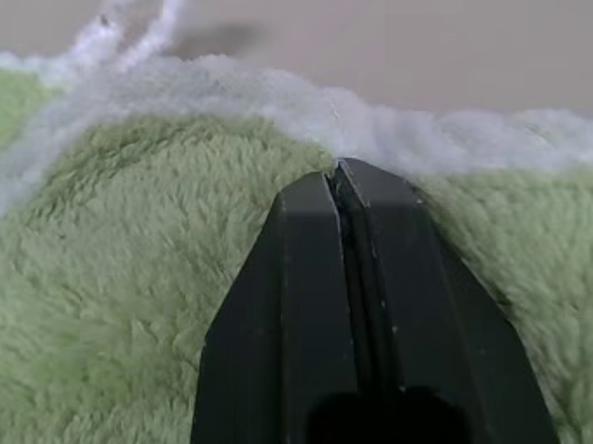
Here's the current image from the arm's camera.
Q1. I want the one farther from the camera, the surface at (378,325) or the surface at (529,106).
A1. the surface at (529,106)

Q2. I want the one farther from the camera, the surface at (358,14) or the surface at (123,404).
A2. the surface at (358,14)

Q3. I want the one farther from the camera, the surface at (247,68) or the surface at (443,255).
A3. the surface at (247,68)

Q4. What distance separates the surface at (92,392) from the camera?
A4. Roughly 86 mm from the viewpoint.

